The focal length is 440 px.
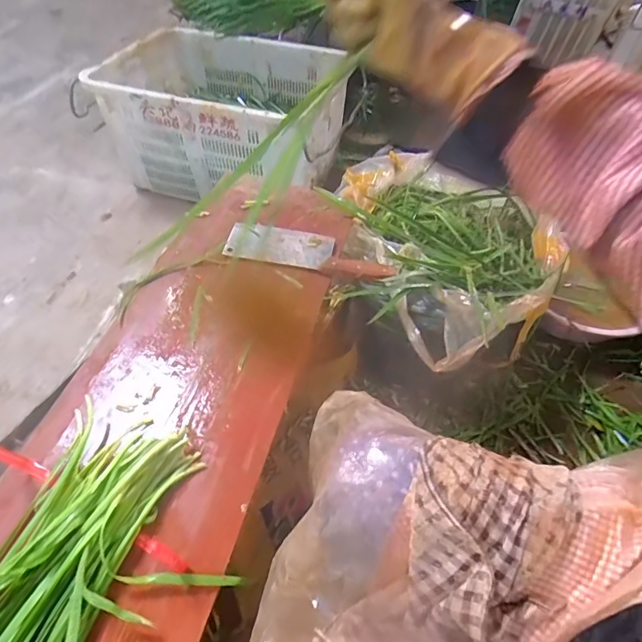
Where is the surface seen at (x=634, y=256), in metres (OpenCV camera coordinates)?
(0.233, -0.048, 0.324)

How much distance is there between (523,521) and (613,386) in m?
0.808

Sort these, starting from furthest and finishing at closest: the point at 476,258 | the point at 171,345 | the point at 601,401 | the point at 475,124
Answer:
the point at 601,401
the point at 476,258
the point at 171,345
the point at 475,124

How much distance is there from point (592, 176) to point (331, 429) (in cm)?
35.8

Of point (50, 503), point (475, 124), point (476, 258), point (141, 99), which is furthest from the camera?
point (141, 99)

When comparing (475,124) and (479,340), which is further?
(479,340)

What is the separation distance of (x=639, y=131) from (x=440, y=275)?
1.446ft

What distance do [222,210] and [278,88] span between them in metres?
0.888

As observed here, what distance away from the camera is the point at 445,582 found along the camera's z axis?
1.198 ft

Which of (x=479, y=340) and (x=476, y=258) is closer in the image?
(x=479, y=340)

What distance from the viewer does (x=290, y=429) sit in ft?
2.268

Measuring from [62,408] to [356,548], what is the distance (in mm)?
393

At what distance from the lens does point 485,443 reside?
886 mm

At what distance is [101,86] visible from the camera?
45.05 inches

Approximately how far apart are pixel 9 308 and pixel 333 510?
1.070 metres

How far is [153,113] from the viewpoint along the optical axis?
1.165 meters

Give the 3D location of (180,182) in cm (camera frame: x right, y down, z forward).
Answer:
(-43.4, -42.8, 134.6)

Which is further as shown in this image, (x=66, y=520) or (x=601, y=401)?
(x=601, y=401)

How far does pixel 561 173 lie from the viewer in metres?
0.344

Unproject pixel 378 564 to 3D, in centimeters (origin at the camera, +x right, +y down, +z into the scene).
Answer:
(5.1, 21.4, 38.3)

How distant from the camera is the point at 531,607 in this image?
360mm

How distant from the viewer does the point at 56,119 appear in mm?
1643

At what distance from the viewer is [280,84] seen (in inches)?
56.79
